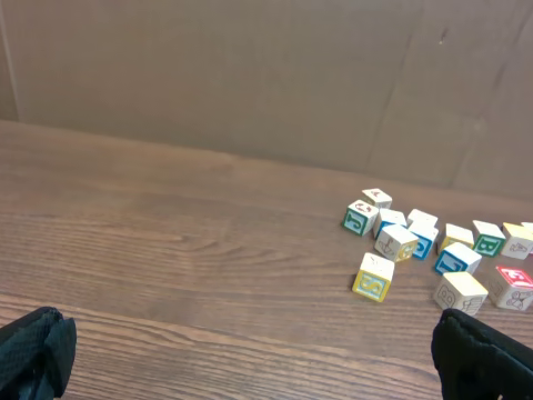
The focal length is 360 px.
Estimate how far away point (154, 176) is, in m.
0.52
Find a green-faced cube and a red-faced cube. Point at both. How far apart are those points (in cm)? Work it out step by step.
Green-faced cube: pixel (359, 218), depth ~ 43.7 cm
Red-faced cube: pixel (510, 283), depth ~ 35.1 cm
Gap across the image ~ 13.6 cm
Depth gap = 43.7 - 35.1 = 8.6 cm
Straight-line distance = sqrt(gap across the image**2 + depth gap**2) = sqrt(13.6**2 + 8.6**2) = 16.1 cm
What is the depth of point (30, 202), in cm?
42.5
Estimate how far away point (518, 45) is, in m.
0.50
